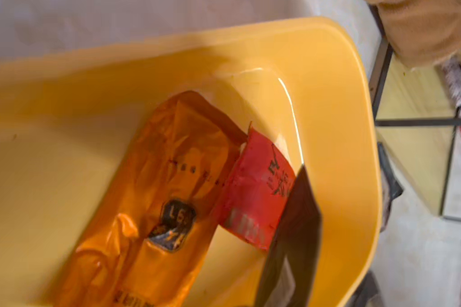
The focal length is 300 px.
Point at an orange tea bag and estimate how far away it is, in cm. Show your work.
Position in the image: (138, 257)
Endpoints: (89, 223), (195, 276)
Size in the image = sqrt((195 - 89)^2 + (276 - 223)^2) = 119 px
Physical size: about 5.8 cm
Depth = focal length * physical size / size in the image = 300 * 5.8 / 119 = 14.6 cm
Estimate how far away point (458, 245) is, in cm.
64.0
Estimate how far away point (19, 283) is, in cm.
12.9
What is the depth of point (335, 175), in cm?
24.4
